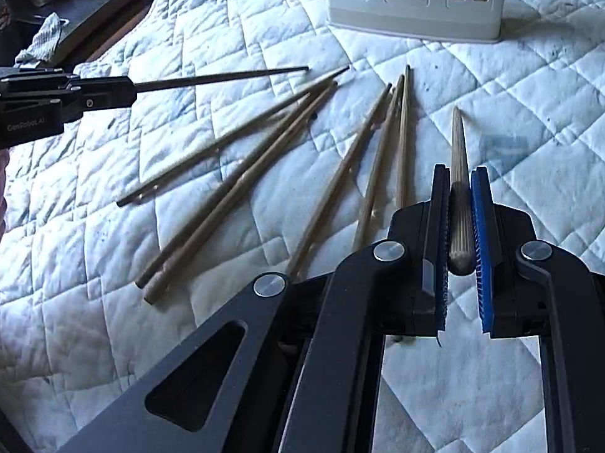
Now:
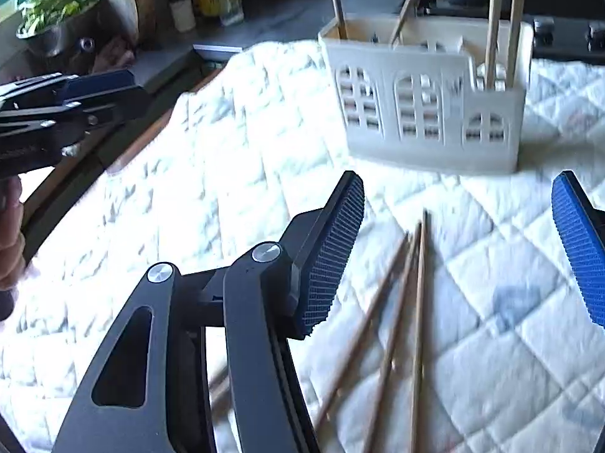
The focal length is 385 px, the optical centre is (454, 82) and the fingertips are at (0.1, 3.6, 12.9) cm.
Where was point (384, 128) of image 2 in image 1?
out of view
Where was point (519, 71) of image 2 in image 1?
out of view
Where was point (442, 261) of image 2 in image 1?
[425, 112]
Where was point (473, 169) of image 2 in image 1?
[456, 36]
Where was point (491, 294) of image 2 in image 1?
[477, 141]
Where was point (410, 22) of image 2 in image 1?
out of view
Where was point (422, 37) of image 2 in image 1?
out of view
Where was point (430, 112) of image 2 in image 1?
out of view
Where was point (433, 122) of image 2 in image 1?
out of view
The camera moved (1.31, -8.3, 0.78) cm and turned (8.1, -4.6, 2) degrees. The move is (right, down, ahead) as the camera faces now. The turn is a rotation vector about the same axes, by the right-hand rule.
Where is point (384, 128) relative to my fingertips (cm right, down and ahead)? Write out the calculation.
In image 1: out of view, so can't triangulate
Depth ~ 37.4 cm
Right of the camera ~ -6.9 cm
Down from the camera ~ 4.6 cm
From the fingertips = (right, down, depth) - fingertips = (-6.9, 4.6, 37.4) - (0.1, 3.6, 12.9) = (-7.0, 1.0, 24.5) cm
Is that point where the fingertips would close? no
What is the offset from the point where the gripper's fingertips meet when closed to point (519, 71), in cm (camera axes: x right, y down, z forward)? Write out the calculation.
In image 1: out of view, so can't triangulate
Depth ~ 35.3 cm
Right of the camera = (x - centre x) * depth / focal length = (519 - 454) * 35.3 / 385 = 6.0 cm
Down from the camera = (y - centre y) * depth / focal length = (71 - 82) * 35.3 / 385 = -1.0 cm
From the fingertips = (right, down, depth) - fingertips = (6.0, -1.0, 35.3) - (0.1, 3.6, 12.9) = (5.9, -4.6, 22.4) cm
Is that point where the fingertips would close? no
